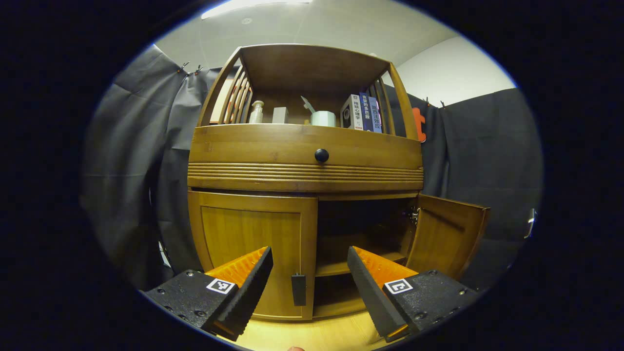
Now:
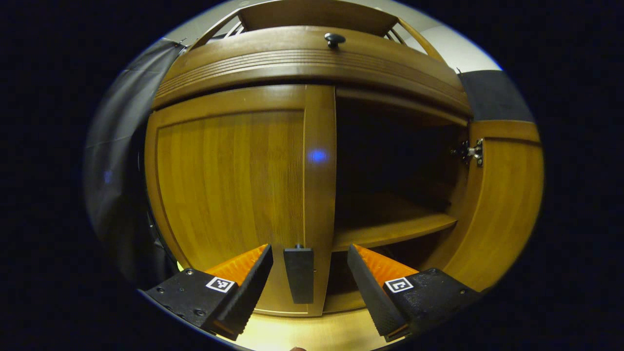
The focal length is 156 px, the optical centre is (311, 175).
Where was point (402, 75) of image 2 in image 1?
[365, 178]
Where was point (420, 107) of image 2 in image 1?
[374, 199]
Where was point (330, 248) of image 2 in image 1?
[314, 275]
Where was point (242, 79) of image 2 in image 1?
[262, 189]
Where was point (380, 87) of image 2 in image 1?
[347, 192]
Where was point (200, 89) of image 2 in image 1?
[231, 187]
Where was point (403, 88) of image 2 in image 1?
[363, 190]
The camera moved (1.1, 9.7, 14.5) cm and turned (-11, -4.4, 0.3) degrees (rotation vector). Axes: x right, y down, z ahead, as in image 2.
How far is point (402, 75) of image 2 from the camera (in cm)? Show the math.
Match in image 1: (365, 178)
Lens distortion: too large to triangulate
Depth ≈ 13.3 cm
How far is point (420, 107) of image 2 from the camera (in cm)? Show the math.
Match in image 1: (374, 199)
Lens distortion: too large to triangulate
Depth ≈ 14.9 cm
